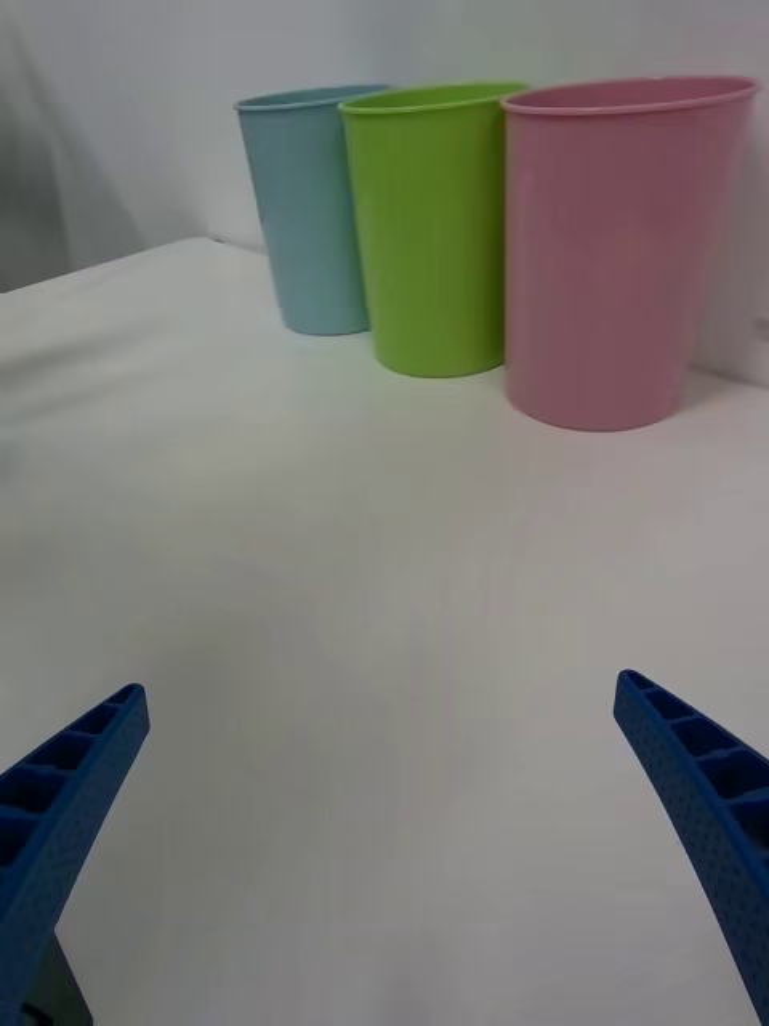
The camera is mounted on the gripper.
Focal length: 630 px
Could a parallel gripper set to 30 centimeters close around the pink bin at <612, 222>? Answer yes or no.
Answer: Yes
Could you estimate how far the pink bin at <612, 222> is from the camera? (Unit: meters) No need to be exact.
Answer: The estimated depth of the pink bin at <612, 222> from the camera is 0.40 meters.
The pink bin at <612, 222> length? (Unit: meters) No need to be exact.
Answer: The estimated length of the pink bin at <612, 222> is 0.26 meters.
